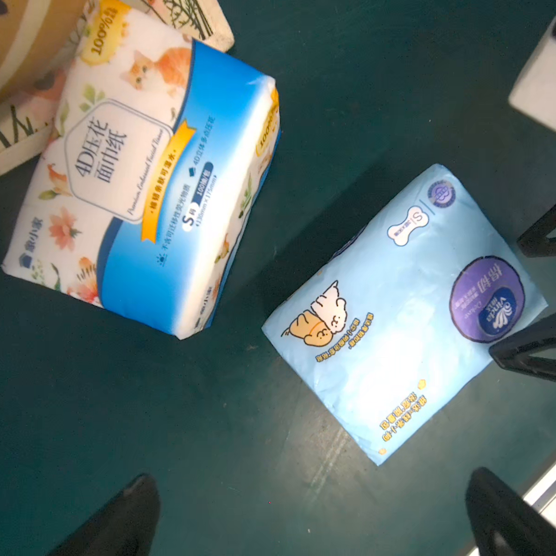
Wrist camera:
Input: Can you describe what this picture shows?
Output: Two soft packs with Chinese writing, one white and blue with a cat and flowers and one light blue with cartoon animals, lie on a dark green surface with dark gripper parts and other items at the edges.
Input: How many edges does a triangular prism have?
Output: A triangular prism has nine edges.
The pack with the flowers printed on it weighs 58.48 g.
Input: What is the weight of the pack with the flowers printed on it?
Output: 58.48 g
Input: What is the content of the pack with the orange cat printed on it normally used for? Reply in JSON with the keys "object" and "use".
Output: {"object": "pack of facial tissues", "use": "wiping the face or hands"}
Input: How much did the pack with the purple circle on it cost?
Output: I can't tell its price from the photo.
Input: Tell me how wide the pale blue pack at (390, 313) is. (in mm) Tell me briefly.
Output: roughly 130 mm
